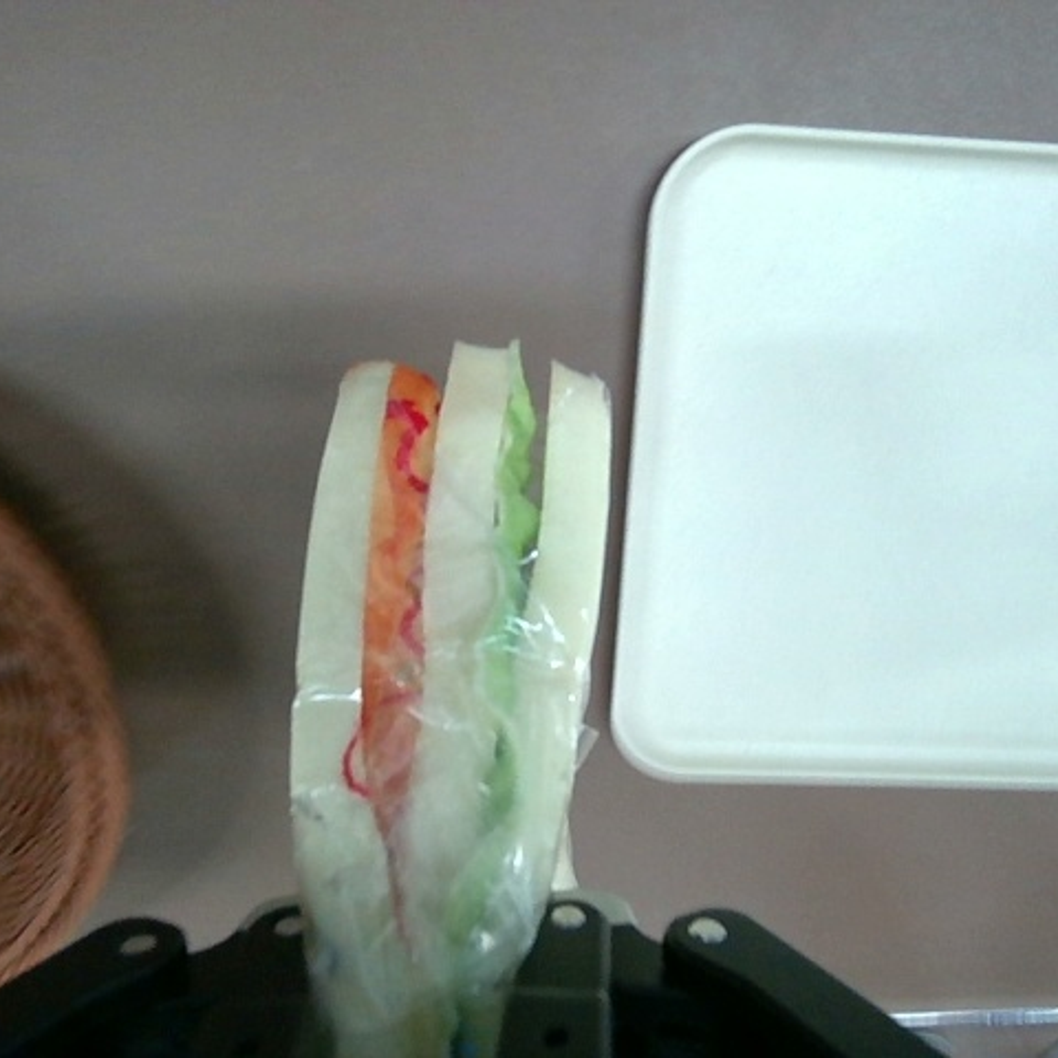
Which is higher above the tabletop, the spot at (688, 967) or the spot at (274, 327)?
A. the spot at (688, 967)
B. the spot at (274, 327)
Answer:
A
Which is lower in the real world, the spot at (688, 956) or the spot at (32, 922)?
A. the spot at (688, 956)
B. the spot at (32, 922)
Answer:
B
